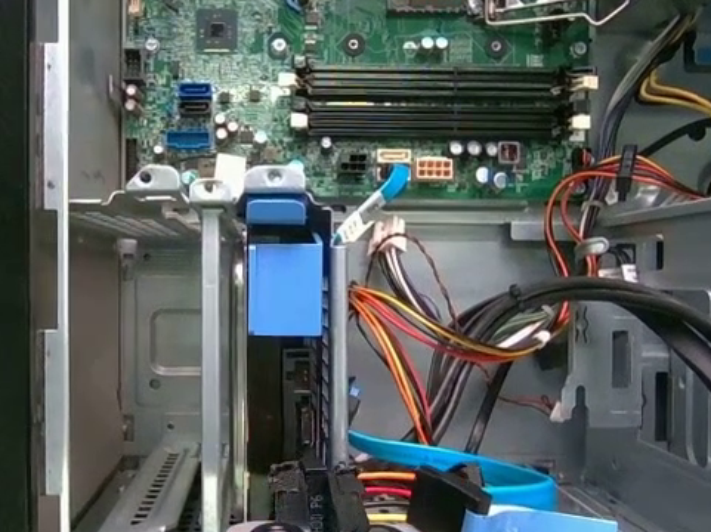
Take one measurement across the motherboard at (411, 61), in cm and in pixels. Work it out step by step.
Physical size ~ 24.2 cm
Edge pixels: (124, 61), (589, 61)
Apparent size = 589 - 124 = 465 px
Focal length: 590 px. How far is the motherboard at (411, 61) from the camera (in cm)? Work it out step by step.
Depth = focal length * physical size / apparent size = 590 * 24.2 / 465 = 30.7 cm
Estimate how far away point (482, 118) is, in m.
0.30
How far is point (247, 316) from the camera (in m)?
0.17
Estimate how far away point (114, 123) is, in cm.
29.1
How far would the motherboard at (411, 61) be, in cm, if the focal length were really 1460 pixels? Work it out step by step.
Depth = focal length * physical size / apparent size = 1460 * 24.2 / 465 = 76.0 cm
